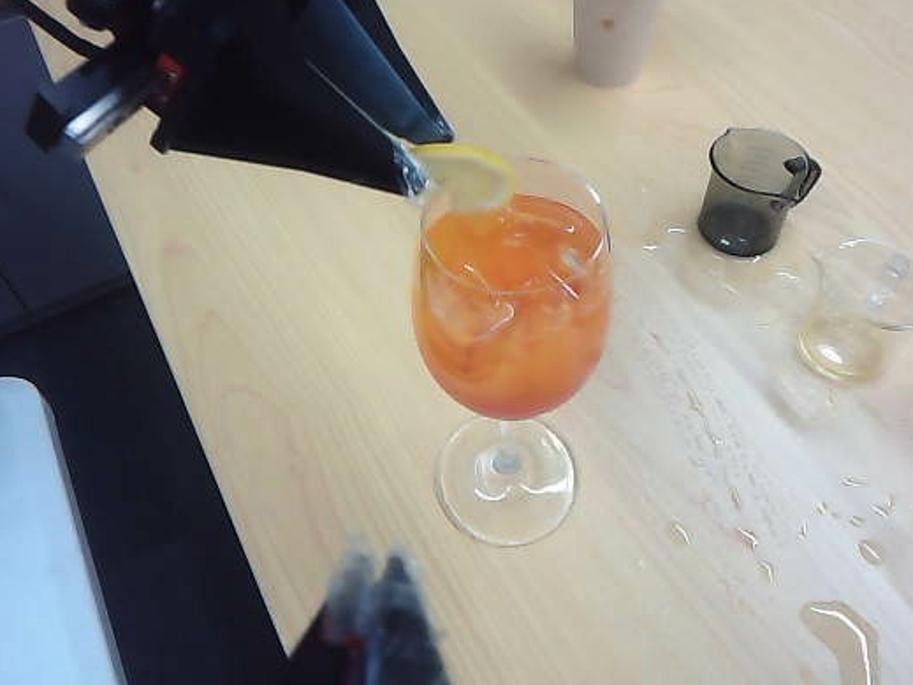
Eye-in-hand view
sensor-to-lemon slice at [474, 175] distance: 0.27 m
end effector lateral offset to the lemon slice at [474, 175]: 0.01 m right
